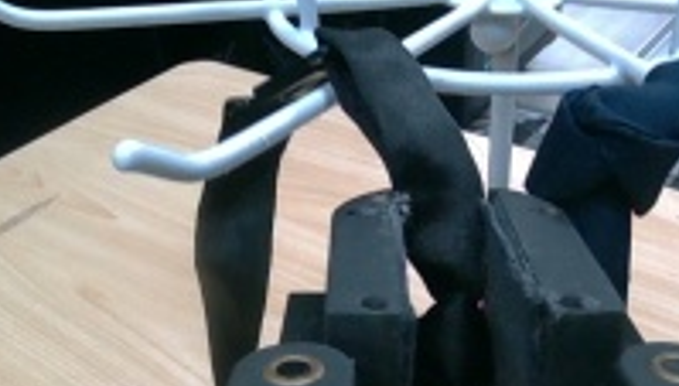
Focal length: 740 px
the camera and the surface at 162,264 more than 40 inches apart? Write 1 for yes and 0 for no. 0
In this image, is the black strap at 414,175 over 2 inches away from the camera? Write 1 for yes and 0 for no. 1
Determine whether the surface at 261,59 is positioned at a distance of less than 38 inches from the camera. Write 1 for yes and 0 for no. 0
